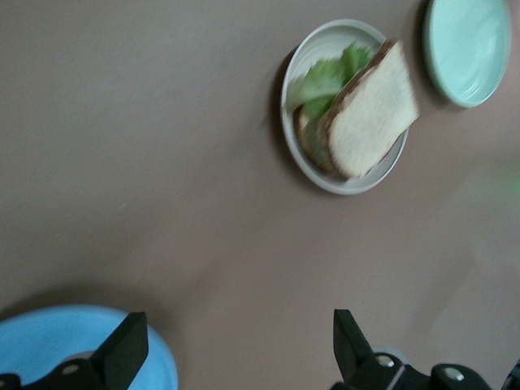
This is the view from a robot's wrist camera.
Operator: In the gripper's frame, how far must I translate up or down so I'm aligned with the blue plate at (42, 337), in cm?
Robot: Shift 6.2 cm down.
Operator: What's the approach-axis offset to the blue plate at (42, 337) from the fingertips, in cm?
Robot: 9.1 cm ahead.
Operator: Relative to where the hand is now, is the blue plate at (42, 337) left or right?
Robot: Should be left.
